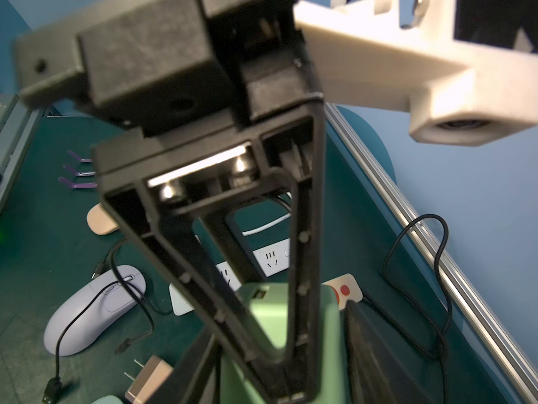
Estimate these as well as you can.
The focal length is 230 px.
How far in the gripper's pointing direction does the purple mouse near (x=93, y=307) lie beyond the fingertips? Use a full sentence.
Depth-wise, along the approach, the purple mouse near (x=93, y=307) lies in front of the fingers by 13.0cm.
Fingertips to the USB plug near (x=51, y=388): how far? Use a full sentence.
The Euclidean distance from the gripper fingertips to the USB plug near (x=51, y=388) is 33.5cm.
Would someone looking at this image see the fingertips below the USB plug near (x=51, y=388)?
No.
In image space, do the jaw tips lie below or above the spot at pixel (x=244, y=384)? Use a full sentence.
In the image, the jaw tips are above the spot at pixel (x=244, y=384).
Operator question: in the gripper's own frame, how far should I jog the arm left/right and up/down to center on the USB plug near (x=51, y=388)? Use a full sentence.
The sideways and vertical offset from the gripper's axis to the USB plug near (x=51, y=388) is 25.8cm left and 20.3cm down.
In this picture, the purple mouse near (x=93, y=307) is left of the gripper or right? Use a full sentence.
To reach the purple mouse near (x=93, y=307), the hand has to go left.
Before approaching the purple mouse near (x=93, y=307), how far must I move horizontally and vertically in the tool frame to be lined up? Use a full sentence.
To center the purple mouse near (x=93, y=307) on the tool axis, the gripper moves 24.6cm left and 16.3cm down.
